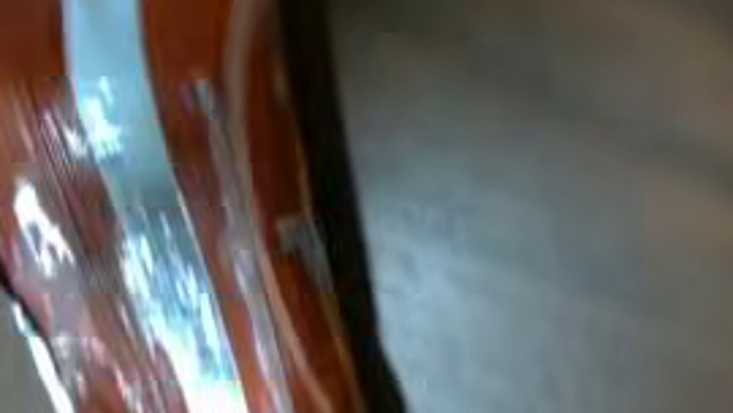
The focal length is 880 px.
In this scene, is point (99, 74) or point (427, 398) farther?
point (427, 398)

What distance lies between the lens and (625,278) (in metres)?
0.107

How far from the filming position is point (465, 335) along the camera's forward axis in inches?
4.60

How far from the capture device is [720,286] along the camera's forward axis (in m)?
0.105

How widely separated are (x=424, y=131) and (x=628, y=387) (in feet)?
0.137

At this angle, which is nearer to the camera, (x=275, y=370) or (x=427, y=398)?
(x=275, y=370)

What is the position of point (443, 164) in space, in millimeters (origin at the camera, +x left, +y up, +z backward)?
(-9, 5, -108)

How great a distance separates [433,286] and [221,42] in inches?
1.71

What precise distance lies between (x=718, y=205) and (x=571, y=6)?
0.028 meters

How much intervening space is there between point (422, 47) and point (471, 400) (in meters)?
0.049

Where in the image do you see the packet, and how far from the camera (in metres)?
[166, 289], 0.099 metres

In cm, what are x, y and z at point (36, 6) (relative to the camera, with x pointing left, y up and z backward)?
(3.5, 2.1, -9.1)

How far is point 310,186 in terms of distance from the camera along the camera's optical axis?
11.3cm

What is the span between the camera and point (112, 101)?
0.091 m

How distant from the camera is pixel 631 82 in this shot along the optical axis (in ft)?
0.321

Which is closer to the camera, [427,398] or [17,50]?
[17,50]

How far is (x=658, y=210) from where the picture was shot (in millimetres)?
103

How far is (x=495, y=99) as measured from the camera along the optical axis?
103 millimetres
